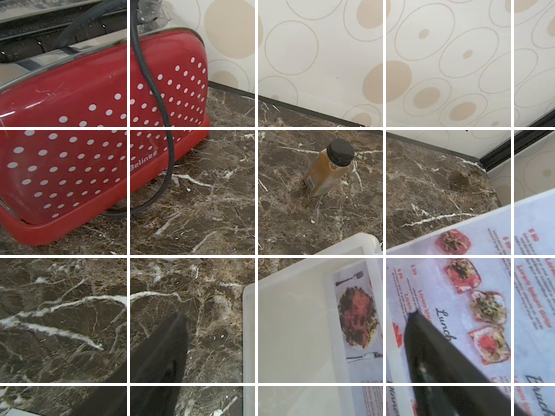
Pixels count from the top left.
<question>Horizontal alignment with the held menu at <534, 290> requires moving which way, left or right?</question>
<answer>right</answer>
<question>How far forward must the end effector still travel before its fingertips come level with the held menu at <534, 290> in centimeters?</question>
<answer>about 3.1cm</answer>
